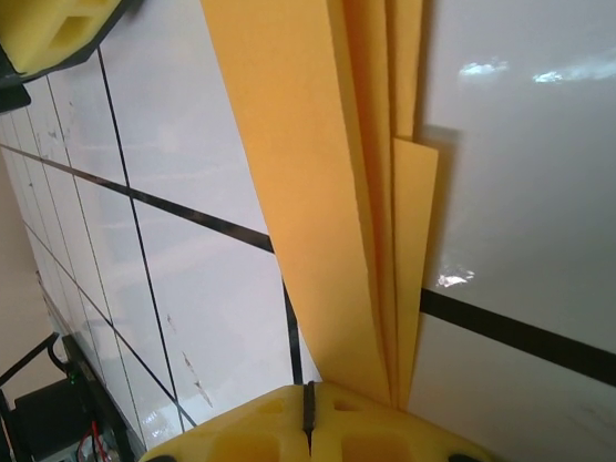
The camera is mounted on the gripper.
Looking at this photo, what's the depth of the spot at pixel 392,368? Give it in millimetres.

74 millimetres

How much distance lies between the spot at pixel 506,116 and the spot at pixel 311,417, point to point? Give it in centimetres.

5.6 centimetres

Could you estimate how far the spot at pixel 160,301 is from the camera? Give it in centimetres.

17.6 centimetres

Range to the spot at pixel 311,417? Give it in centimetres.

7.5 centimetres

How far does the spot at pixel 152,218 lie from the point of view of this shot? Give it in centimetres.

15.5 centimetres

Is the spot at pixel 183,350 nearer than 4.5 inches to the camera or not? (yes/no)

no

